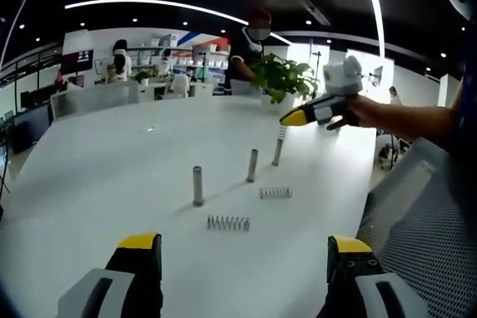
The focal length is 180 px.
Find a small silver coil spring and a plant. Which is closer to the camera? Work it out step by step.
Small silver coil spring: pixel (225, 223), depth ~ 21.0 cm
Plant: pixel (279, 76), depth ~ 78.9 cm
Compare the depths: 21.0 < 78.9
Closer to the camera: small silver coil spring
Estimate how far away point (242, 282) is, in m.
0.137
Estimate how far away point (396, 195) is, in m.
0.220
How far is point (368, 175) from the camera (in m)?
0.376
